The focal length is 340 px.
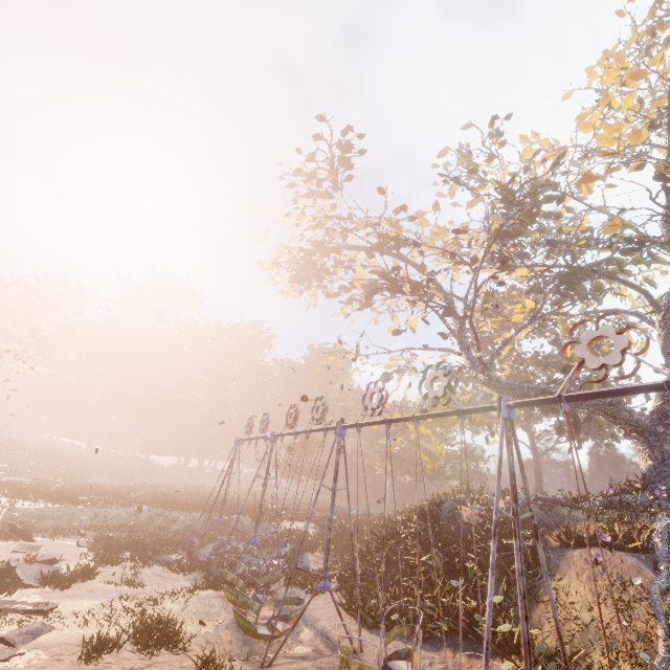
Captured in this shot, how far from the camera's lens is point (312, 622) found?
1156cm

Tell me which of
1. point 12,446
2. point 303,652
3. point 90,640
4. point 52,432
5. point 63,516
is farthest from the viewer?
point 52,432

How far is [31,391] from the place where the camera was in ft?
240

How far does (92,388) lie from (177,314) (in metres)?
21.1

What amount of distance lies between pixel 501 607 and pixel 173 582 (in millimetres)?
12989

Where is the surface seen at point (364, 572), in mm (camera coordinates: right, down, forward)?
(1346, 10695, 15109)

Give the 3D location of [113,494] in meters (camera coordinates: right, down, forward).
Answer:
(-18.23, 13.14, 27.58)

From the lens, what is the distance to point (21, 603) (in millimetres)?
9789

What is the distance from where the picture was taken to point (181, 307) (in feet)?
240

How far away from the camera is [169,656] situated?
816 centimetres

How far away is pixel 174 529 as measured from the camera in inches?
902

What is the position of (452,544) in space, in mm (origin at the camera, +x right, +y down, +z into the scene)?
(4754, 8473, 13523)

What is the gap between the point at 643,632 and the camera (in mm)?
8609

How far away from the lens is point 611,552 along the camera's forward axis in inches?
451

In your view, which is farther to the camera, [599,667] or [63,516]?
[63,516]

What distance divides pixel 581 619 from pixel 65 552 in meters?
20.4

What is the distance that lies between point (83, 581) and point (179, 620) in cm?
429

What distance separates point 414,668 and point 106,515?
21.9 meters

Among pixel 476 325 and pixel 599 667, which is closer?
pixel 599 667

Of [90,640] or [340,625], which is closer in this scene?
[90,640]

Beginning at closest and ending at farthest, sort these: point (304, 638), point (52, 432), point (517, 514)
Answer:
1. point (517, 514)
2. point (304, 638)
3. point (52, 432)

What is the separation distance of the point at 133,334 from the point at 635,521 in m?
71.4

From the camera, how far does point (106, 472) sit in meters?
50.3
